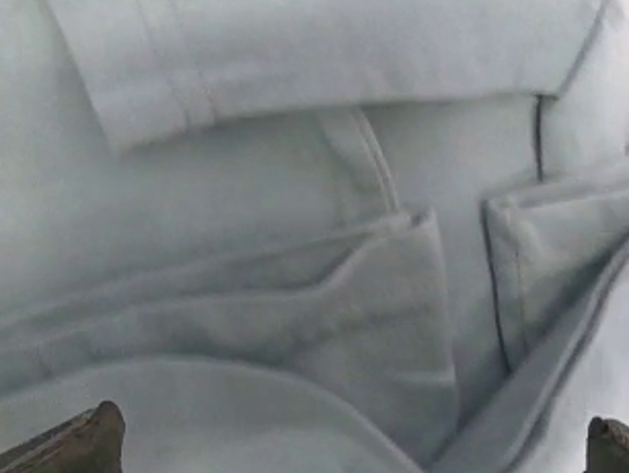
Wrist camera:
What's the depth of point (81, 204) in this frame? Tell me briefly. Along the camera's viewing axis, point (81, 204) is 185 mm out.
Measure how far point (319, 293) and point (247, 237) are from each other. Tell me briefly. Between point (319, 293) and point (247, 237), the distance is 23 mm.
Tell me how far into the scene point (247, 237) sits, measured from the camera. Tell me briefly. From where the picture was taken, point (247, 237) is about 200 mm away.
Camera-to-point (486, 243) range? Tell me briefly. Looking through the camera, point (486, 243) is about 223 mm away.
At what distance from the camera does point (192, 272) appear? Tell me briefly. Along the camera's viewing axis, point (192, 272) is 195 mm out.
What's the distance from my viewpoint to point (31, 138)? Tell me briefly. Along the camera's viewing axis, point (31, 138) is 180 mm out.
